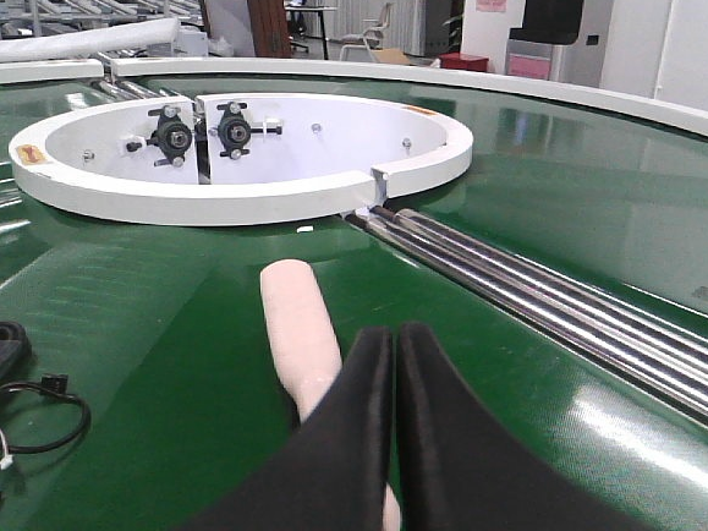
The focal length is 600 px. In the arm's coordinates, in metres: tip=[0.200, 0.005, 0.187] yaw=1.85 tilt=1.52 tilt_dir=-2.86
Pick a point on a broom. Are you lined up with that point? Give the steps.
Broom: at (297, 329)
Spot straight below the gripper: below the picture
Error right in the picture ~ -0.046 m
Error up in the picture ~ 0.202 m
Picture right, in the arm's axes = (cos(yaw), sin(yaw)) = (cos(1.85), sin(1.85)) = (-0.276, 0.961)
Picture up, in the arm's axes = (-sin(yaw), cos(yaw)) = (-0.961, -0.276)
Move = error right * picture right + error up * picture up = -0.046 * (-0.276, 0.961) + 0.202 * (-0.961, -0.276) = (-0.181, -0.100) m
New position = tip + move = (0.200, 0.005) + (-0.181, -0.100) = (0.019, -0.095) m
Length of the move = sqrt((-0.181)**2 + (-0.100)**2) = 0.207 m
Lined up (within 0.02 m)? 0.207 >= 0.02, so no
